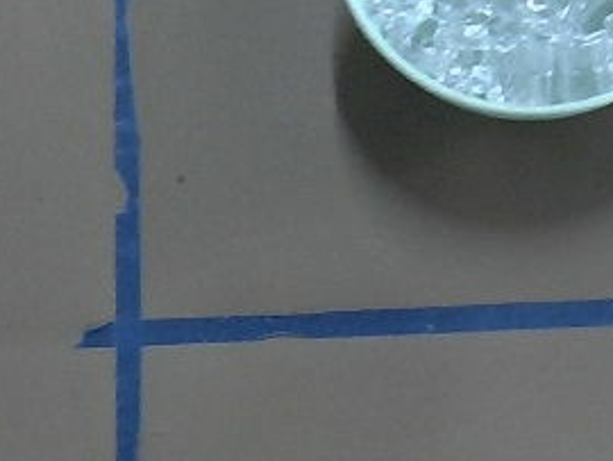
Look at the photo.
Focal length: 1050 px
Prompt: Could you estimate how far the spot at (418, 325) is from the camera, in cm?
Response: 38.1

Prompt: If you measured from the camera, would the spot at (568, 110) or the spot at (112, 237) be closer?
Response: spot at (568, 110)

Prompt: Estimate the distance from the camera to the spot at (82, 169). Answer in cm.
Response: 41.3

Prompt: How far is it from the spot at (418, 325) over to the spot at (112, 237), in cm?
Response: 12.1

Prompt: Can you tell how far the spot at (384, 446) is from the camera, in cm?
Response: 37.6

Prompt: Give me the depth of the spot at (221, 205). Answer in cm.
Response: 40.2

